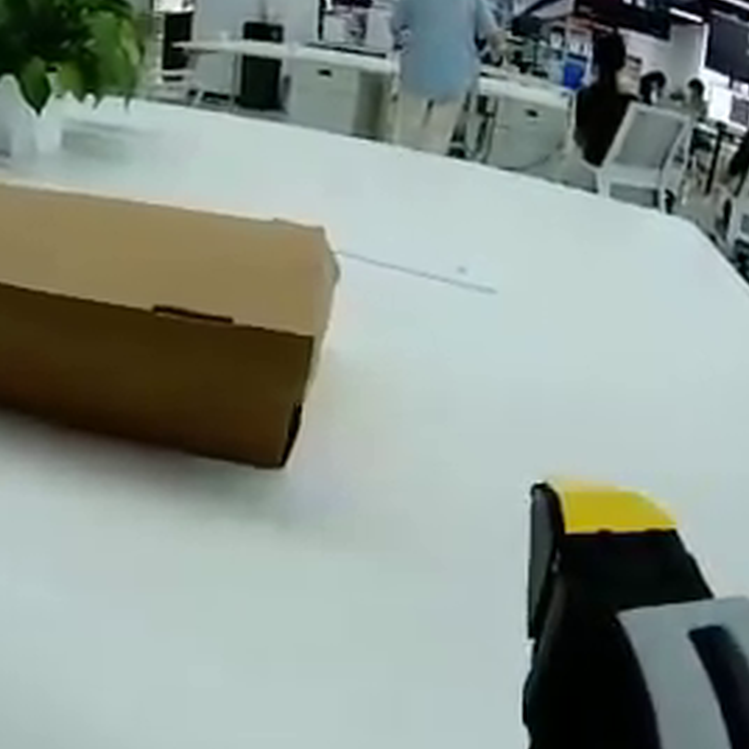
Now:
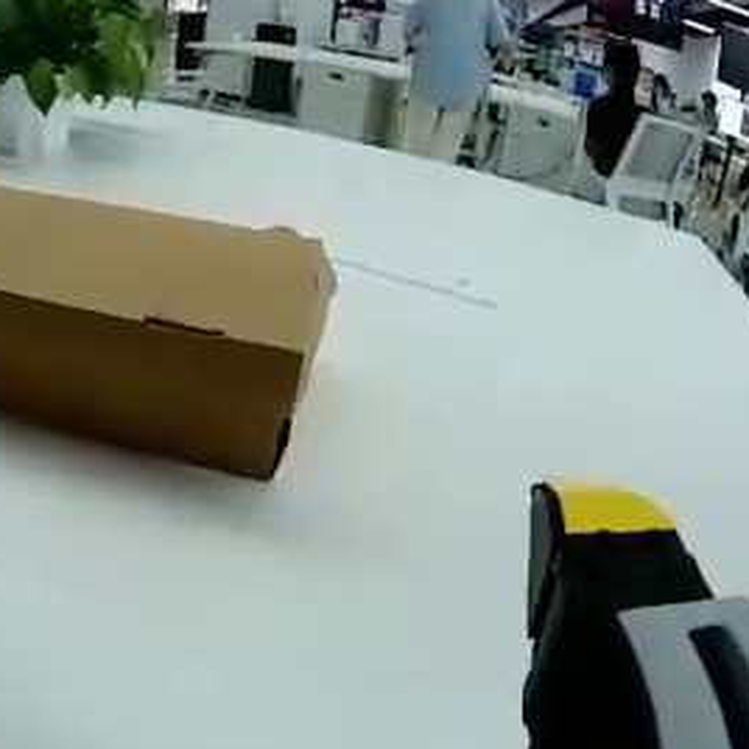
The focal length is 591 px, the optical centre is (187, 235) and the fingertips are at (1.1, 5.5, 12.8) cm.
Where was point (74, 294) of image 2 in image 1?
[78, 286]
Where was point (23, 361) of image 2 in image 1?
[28, 356]
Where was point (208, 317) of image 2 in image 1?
[216, 305]
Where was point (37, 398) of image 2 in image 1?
[42, 393]
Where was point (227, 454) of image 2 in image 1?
[237, 443]
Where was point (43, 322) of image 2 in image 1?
[47, 315]
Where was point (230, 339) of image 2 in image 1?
[239, 326]
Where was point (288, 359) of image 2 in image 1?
[298, 343]
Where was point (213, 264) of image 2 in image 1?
[218, 254]
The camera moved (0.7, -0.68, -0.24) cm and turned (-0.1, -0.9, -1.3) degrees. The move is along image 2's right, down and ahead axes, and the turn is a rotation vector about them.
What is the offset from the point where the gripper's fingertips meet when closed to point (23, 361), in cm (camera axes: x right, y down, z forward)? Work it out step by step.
In image 1: (28, 356)
Lens distortion: small
Without the rotation = (28, 356) rotated by (0.1, 0.9, 1.3) degrees = (35, 351)
Disparity in x = 35 - 23 = 12 px
Pixels from centre = 35 - 187 = -152 px
Depth = (focal length * move right - pixels from centre * move ahead) / disparity = (591 * 0.7 - (-152) * (-0.24)) / 12 = (413.7 - 36.48) / 12 = 377.22 / 12 = 31.4 cm
Right of the camera ≈ -9.2 cm
Down from the camera ≈ 7.1 cm
From the fingertips = (right, down, depth) - fingertips = (-9.2, 7.1, 31.4) - (1.1, 5.5, 12.8) = (-10.3, 1.6, 18.6) cm
Between the fingers? no
